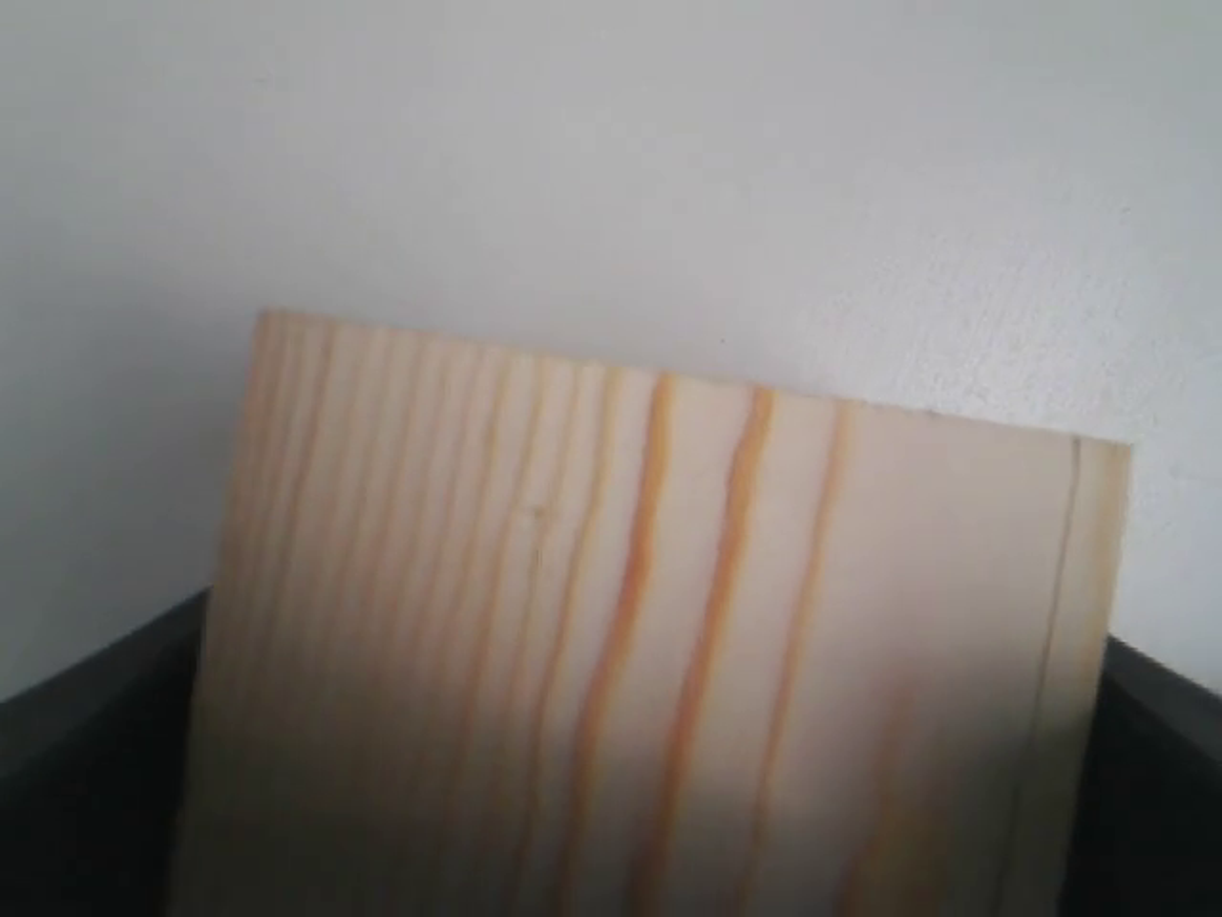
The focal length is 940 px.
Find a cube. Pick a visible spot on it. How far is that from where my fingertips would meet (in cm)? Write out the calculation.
Where the fingertips would meet: pixel (621, 684), depth ≈ 12.0 cm
Cube: pixel (652, 648), depth ≈ 8.0 cm
Forward = object depth − fingertip depth = 8.0 − 12.0 = -4.0 cm
Right of the fingertips ≈ 0.2 cm
Down from the fingertips ≈ -1.4 cm
Distance = √(forward² + right² + down²) = √((-4.0)² + 0.2² + (-1.4)²) = 4.2 cm
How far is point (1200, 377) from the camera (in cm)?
16.4
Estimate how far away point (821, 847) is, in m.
0.079
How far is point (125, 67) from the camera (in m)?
0.161
